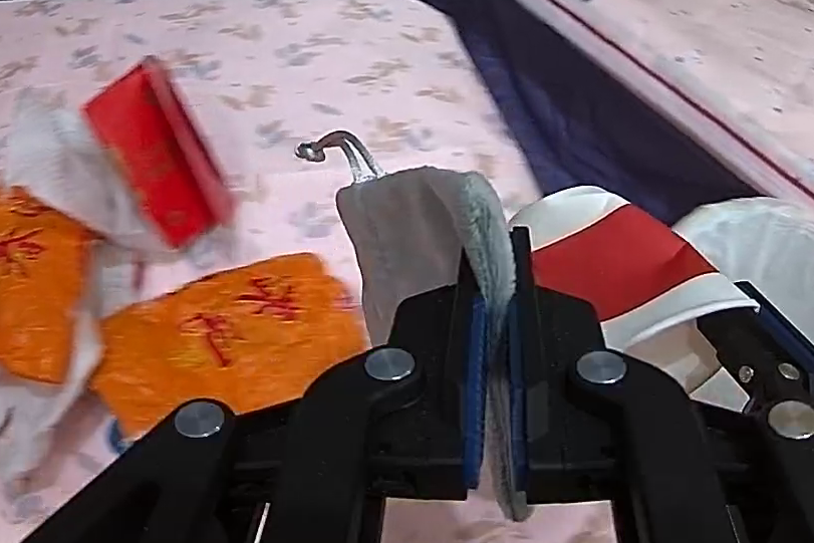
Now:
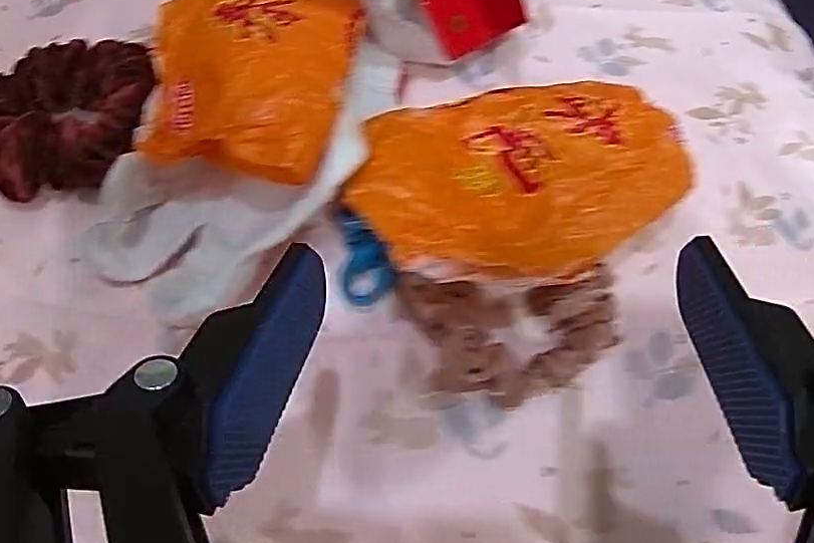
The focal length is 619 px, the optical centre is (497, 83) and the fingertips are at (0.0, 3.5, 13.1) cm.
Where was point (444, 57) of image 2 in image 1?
[168, 247]
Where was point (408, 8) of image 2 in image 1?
[135, 210]
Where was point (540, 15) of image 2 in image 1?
[256, 188]
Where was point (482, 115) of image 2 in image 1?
[190, 303]
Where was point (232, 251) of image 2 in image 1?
[31, 428]
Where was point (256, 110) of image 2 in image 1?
[19, 336]
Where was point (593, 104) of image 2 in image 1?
[276, 284]
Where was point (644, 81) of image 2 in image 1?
[336, 245]
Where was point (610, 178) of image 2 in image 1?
[284, 351]
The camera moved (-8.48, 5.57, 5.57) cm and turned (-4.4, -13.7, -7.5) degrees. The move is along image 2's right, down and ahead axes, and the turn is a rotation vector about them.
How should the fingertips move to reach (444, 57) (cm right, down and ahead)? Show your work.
In image 1: (168, 247)
Lens distortion: too large to triangulate
Depth ~ 26.8 cm
Right of the camera = (x - centre x) * depth / focal length = (444 - 497) * 26.8 / 619 = -2.3 cm
Down from the camera = (y - centre y) * depth / focal length = (57 - 83) * 26.8 / 619 = -1.1 cm
From the fingertips = (right, down, depth) - fingertips = (-2.3, -1.1, 26.8) - (0.0, 3.5, 13.1) = (-2.3, -4.6, 13.7) cm
Between the fingers? no
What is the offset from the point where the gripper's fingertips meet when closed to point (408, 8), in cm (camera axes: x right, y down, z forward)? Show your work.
In image 1: (135, 210)
Lens distortion: too large to triangulate
Depth ~ 25.5 cm
Right of the camera = (x - centre x) * depth / focal length = (408 - 497) * 25.5 / 619 = -3.7 cm
Down from the camera = (y - centre y) * depth / focal length = (8 - 83) * 25.5 / 619 = -3.1 cm
From the fingertips = (right, down, depth) - fingertips = (-3.7, -3.1, 25.5) - (0.0, 3.5, 13.1) = (-3.7, -6.6, 12.4) cm
Between the fingers? no
